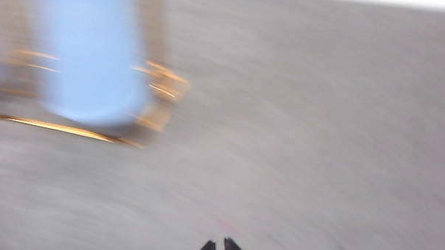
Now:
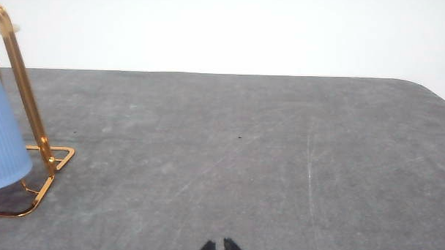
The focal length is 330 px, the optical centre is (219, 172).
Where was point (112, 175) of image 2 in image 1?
[217, 113]
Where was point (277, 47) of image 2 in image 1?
out of view
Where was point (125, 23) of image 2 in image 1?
out of view
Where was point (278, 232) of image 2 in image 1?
[396, 209]
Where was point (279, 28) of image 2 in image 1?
out of view
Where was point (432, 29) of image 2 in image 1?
out of view
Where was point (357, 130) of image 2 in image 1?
out of view
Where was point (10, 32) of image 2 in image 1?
out of view
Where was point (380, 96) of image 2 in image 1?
out of view
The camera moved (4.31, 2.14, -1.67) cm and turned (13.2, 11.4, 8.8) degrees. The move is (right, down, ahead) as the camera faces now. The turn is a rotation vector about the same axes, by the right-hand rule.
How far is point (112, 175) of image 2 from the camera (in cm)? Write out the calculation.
Same point in image 1: (217, 113)
Lens distortion: small
Corrected for the turn = (217, 113) rotated by (-13.2, -11.4, -8.8) degrees = (148, 195)
Disparity in x = 148 - 112 = 36 px
Pixels from centre = 148 - 219 = -71 px
Depth = (focal length * move right - pixels from centre * move ahead) / disparity = (330 * 4.31 - (-71) * (-1.67)) / 36 = (1422.3 - 118.57) / 36 = 1303.73 / 36 = 36.2 cm
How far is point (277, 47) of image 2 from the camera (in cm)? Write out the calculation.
Same point in image 1: out of view, so can't triangulate
Depth by eye: about 66.3 cm
